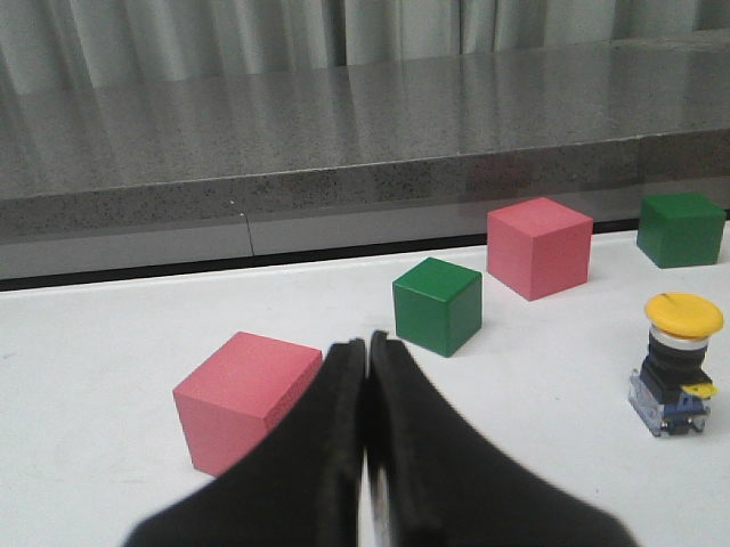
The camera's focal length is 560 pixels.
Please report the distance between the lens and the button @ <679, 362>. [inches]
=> 12.2 in.
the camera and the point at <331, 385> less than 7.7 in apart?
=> Yep.
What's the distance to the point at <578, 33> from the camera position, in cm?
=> 110.9 cm.
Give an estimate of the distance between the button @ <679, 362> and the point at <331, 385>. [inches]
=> 11.0 in.
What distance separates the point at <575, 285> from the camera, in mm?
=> 475 mm.
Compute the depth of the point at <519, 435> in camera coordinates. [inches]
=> 13.2 in.
